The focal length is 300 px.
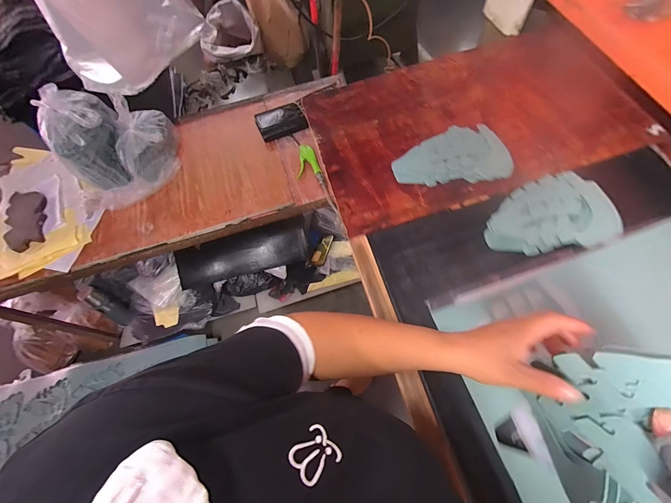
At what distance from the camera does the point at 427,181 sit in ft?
2.016

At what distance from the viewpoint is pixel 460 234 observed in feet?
1.805

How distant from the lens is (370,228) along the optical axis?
0.585 metres

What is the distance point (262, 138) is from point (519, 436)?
96.7cm

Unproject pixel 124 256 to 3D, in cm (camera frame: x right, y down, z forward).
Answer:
(-58.5, 1.3, 83.9)

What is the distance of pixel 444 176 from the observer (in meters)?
0.605

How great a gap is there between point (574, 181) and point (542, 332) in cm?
40.3

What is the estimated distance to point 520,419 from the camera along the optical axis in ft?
1.409

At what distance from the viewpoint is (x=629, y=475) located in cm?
25.4

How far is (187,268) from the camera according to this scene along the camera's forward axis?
1248mm

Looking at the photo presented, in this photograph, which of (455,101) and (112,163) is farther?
(112,163)

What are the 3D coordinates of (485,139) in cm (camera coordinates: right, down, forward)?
(31.2, -23.2, 62.6)

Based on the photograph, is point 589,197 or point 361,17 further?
point 361,17

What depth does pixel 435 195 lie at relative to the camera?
23.68 inches

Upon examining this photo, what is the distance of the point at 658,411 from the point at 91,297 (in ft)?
4.931

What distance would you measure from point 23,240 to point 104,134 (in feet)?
1.312

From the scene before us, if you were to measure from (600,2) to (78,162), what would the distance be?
1274 millimetres

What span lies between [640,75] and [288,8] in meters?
1.949

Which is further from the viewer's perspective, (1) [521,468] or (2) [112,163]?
(2) [112,163]

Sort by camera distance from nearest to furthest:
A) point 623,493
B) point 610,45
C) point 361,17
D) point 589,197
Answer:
point 623,493 → point 589,197 → point 610,45 → point 361,17

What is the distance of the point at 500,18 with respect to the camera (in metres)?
0.823

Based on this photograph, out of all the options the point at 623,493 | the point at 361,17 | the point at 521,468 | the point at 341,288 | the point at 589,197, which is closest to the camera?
the point at 623,493

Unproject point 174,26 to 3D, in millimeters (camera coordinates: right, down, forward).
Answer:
(-339, -473, 635)
